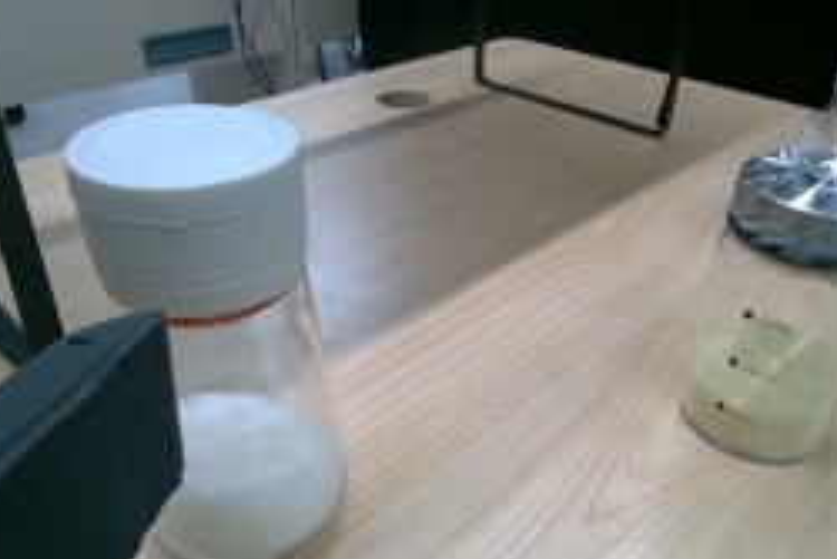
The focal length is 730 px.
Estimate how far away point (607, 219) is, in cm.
49.0
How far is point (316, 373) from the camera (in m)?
0.242
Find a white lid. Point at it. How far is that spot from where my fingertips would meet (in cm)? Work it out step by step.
Where the fingertips would meet: at (504, 341), depth ≈ 11.4 cm
White lid: at (179, 165), depth ≈ 18.5 cm
Forward = object depth − fingertip depth = 18.5 − 11.4 = 7.1 cm
Right of the fingertips ≈ -7.7 cm
Down from the fingertips ≈ -4.0 cm
Total distance = √(forward² + right² + down²) = √(7.1² + (-7.7)² + (-4.0)²) = 11.2 cm
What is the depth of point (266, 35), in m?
1.742
